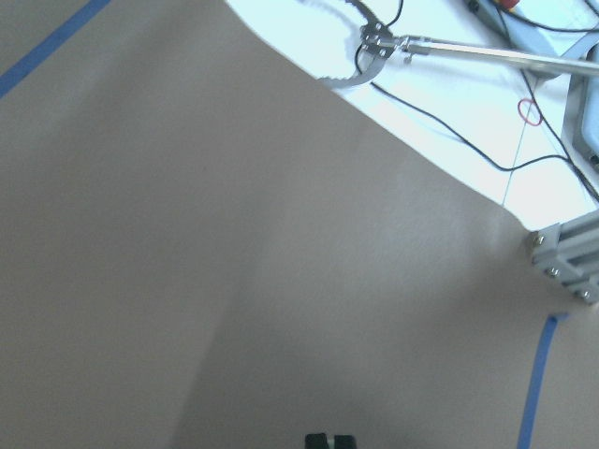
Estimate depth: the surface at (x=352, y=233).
290 millimetres

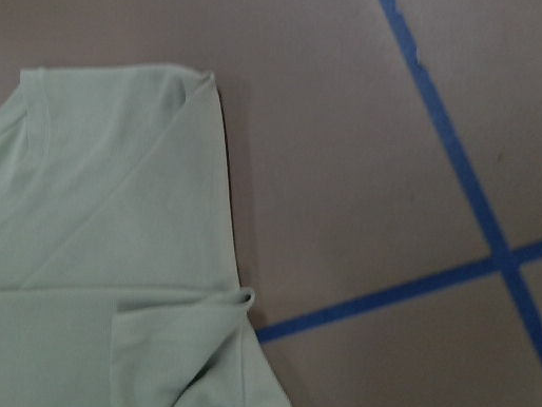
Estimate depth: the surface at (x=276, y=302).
311 millimetres

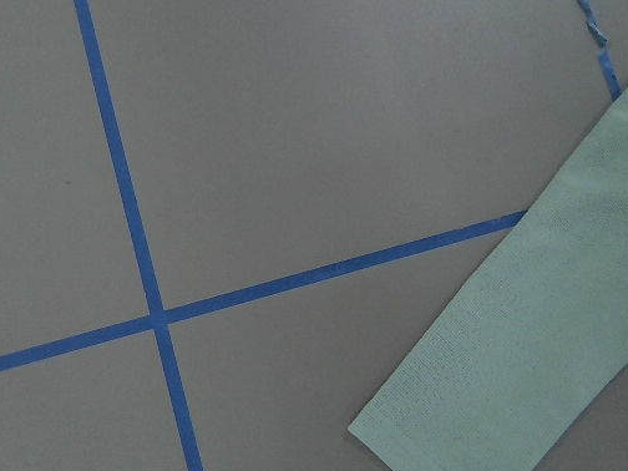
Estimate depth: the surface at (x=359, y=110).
451 millimetres

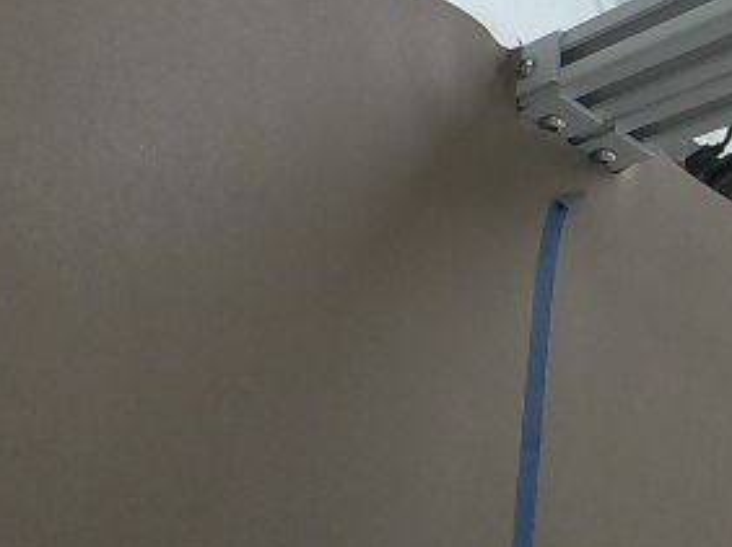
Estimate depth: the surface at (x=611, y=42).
493 millimetres

